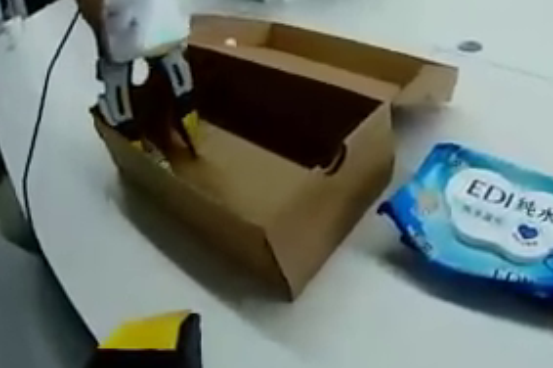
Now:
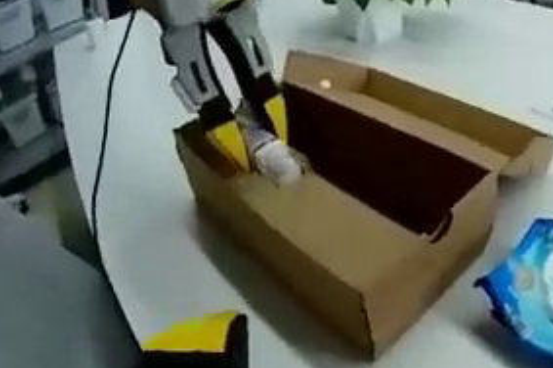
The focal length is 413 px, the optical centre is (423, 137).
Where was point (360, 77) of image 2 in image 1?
[264, 32]
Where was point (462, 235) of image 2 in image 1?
[362, 167]
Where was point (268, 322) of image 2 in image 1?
[191, 275]
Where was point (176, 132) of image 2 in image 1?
[93, 110]
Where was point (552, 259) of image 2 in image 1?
[453, 181]
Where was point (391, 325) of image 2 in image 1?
[304, 262]
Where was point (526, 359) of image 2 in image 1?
[435, 279]
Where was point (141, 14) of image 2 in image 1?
[58, 5]
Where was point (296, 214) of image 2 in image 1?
[210, 169]
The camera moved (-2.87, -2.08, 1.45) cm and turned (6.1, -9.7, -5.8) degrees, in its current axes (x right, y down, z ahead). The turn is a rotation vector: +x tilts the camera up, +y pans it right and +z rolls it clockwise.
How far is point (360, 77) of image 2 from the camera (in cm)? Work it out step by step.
Same point in image 1: (264, 32)
Lens distortion: too large to triangulate
Depth by eye ≈ 58.6 cm
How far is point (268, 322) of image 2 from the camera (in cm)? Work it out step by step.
Same point in image 1: (191, 275)
Lens distortion: too large to triangulate
Depth by eye ≈ 29.4 cm
